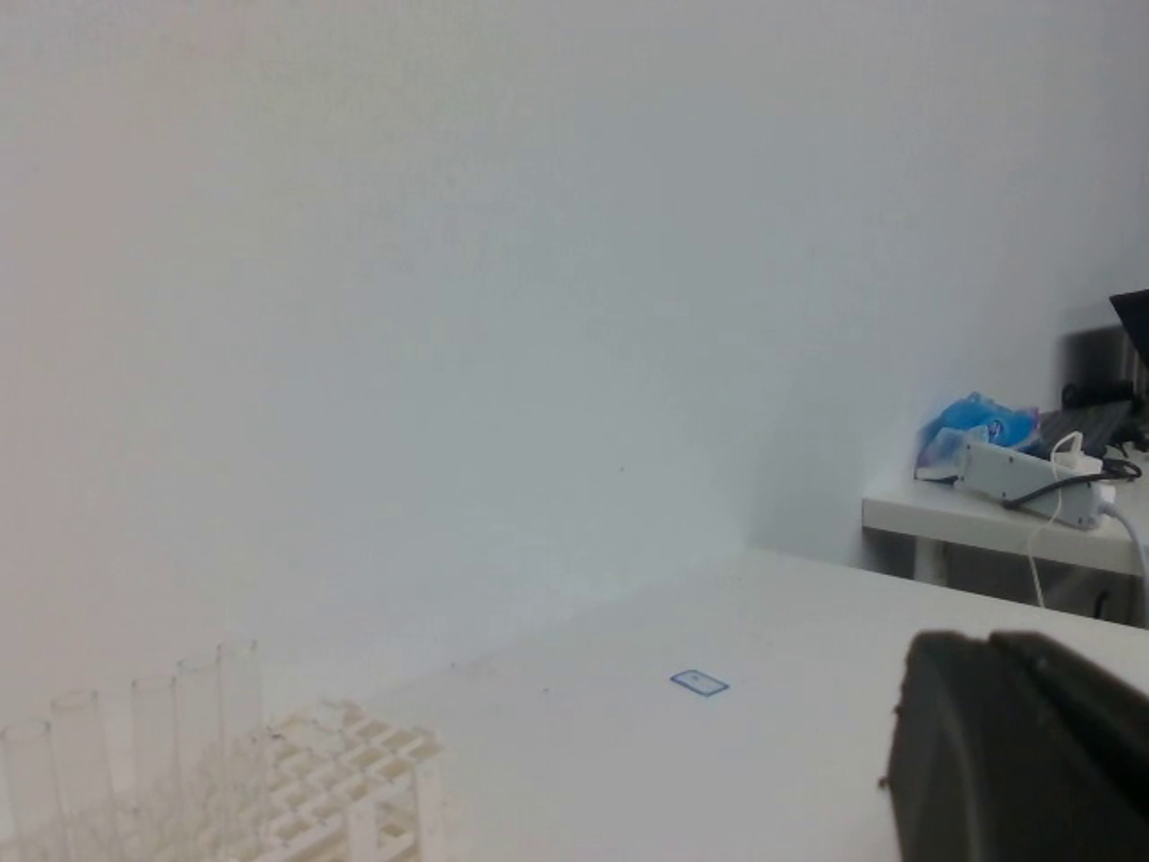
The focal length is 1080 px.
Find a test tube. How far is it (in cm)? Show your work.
Position in the image: (78, 717)
Opposite edges: (60, 781), (109, 774)
Size in the image = sqrt((109 - 60)^2 + (781 - 774)^2) = 49 px
Physical size: about 1.4 cm
Depth = focal length * physical size / size in the image = 1080 * 1.4 / 49 = 30.9 cm
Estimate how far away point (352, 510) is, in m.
0.526
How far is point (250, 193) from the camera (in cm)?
46.2
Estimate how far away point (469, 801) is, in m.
0.483
